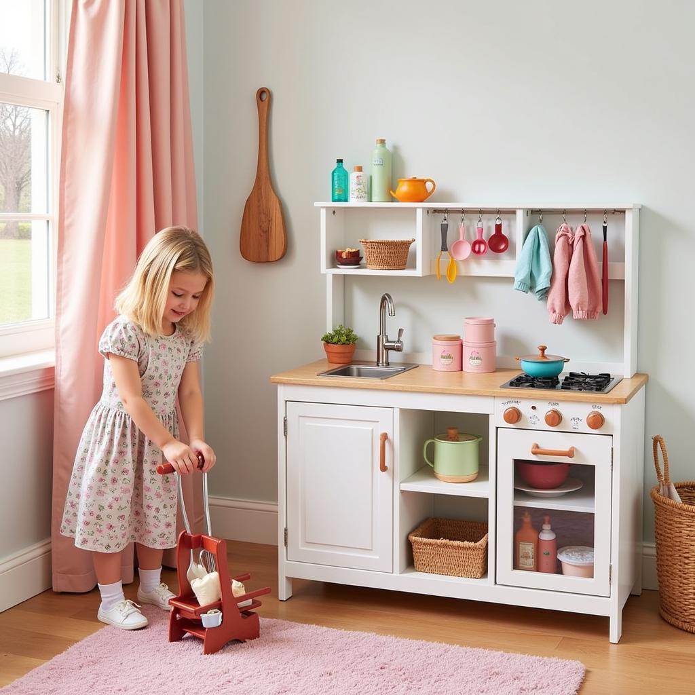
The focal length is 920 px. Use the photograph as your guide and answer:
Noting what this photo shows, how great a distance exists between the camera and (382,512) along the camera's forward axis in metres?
2.95

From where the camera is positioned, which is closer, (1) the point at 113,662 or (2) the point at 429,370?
(1) the point at 113,662

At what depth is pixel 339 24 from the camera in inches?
133

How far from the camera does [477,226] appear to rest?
3213 millimetres

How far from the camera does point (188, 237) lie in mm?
2721

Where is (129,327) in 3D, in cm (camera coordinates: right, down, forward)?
(-64, -6, 272)

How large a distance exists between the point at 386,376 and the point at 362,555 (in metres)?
0.60

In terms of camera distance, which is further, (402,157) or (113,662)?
(402,157)

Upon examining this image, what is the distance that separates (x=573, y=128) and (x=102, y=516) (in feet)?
6.50

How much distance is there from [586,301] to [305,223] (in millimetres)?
1124

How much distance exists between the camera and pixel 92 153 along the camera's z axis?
117 inches

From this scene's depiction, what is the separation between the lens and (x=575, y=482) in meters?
2.76

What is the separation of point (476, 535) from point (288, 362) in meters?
0.97

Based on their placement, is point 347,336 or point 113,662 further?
point 347,336

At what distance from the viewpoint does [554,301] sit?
301 cm

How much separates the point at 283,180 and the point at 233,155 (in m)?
0.24

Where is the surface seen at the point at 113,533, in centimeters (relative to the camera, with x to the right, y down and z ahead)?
(-71, 56, 279)

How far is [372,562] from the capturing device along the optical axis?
2.98 metres

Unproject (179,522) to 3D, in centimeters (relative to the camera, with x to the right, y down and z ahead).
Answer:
(-62, 64, 338)

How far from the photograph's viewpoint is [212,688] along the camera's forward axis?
95.1 inches

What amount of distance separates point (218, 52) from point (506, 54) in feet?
3.72
